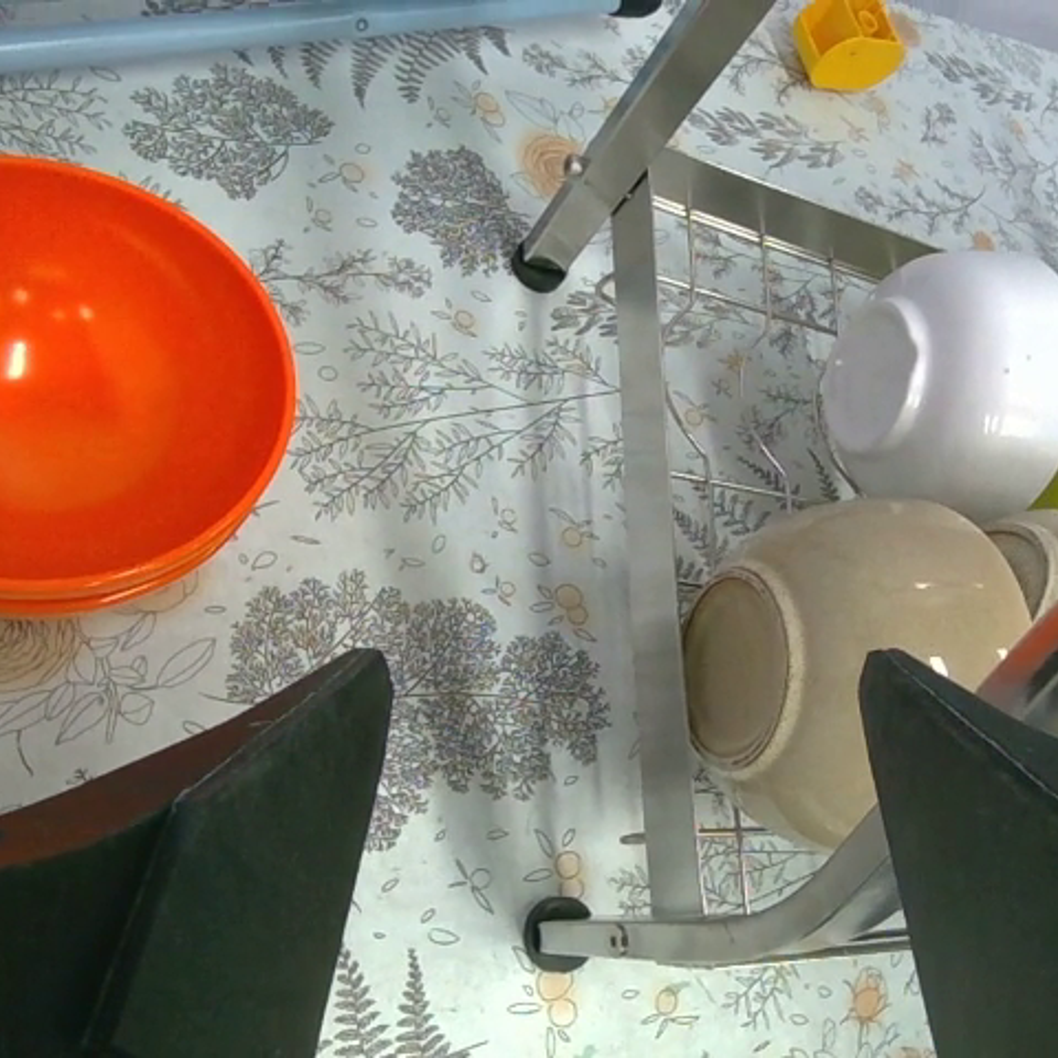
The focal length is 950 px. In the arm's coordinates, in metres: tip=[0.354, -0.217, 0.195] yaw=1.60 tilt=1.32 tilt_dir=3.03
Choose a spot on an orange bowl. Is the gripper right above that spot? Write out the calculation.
Orange bowl: at (5, 369)
Spot straight below the gripper: (346, 802)
Offset right in the image ≈ -0.110 m
Offset up in the image ≈ 0.089 m
Image right, in the arm's axes = (cos(yaw), sin(yaw)) = (cos(1.60), sin(1.60)) = (-0.029, 1.000)
Image up, in the arm's axes = (-sin(yaw), cos(yaw)) = (-1.000, -0.029)
Move = offset right * image right + offset up * image up = -0.110 * (-0.029, 1.000) + 0.089 * (-1.000, -0.029) = (-0.086, -0.113) m
Target = tip + move = (0.354, -0.217) + (-0.086, -0.113) = (0.268, -0.330) m
Distance to move = sqrt((-0.086)^2 + (-0.113)^2) = 0.142 m
Lined up (within 0.02 m)? 0.142 >= 0.02, so no
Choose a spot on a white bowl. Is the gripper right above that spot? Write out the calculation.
White bowl: at (953, 380)
Spot straight below the gripper: (346, 802)
Offset right in the image ≈ 0.158 m
Offset up in the image ≈ 0.137 m
Image right, in the arm's axes = (cos(yaw), sin(yaw)) = (cos(1.60), sin(1.60)) = (-0.029, 1.000)
Image up, in the arm's axes = (-sin(yaw), cos(yaw)) = (-1.000, -0.029)
Move = offset right * image right + offset up * image up = 0.158 * (-0.029, 1.000) + 0.137 * (-1.000, -0.029) = (-0.142, 0.154) m
Target = tip + move = (0.354, -0.217) + (-0.142, 0.154) = (0.212, -0.063) m
Distance to move = sqrt((-0.142)^2 + 0.154^2) = 0.209 m
Lined up (within 0.02 m)? 0.209 >= 0.02, so no
